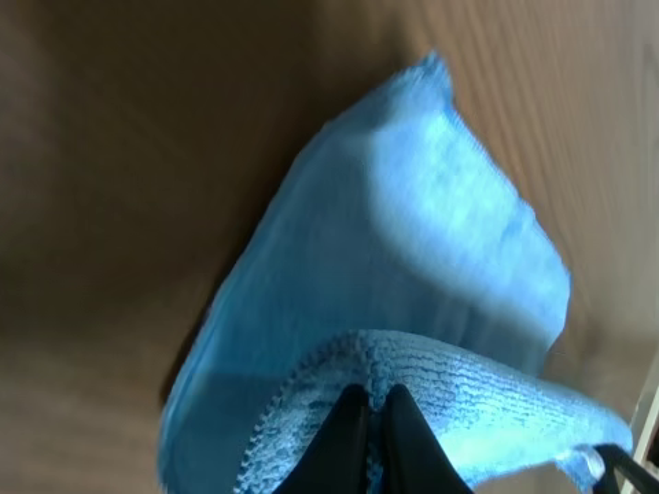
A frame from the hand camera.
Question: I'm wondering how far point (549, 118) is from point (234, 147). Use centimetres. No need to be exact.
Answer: 21 centimetres

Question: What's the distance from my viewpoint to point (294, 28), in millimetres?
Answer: 133 millimetres

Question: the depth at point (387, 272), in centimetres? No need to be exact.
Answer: 19 centimetres

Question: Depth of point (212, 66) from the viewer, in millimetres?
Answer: 120 millimetres

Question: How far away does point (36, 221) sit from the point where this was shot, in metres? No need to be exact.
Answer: 0.10 metres

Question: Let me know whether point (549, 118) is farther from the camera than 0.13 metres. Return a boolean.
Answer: true

